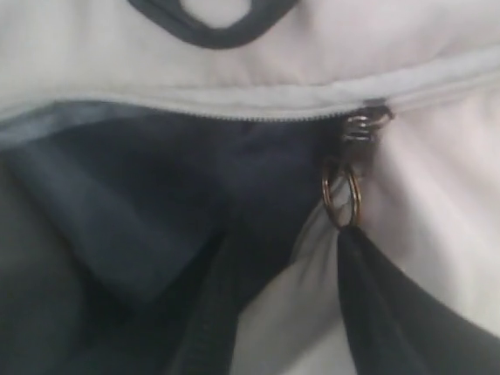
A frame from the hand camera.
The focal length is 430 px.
Question: Along the line the hand is pointing, how far ahead of the fingertips does the bag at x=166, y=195 lie?
Answer: The approach-axis offset between the TCP and the bag is 3.9 centimeters.

Question: The bag is to the right of the end effector, true? True or false?
Answer: false

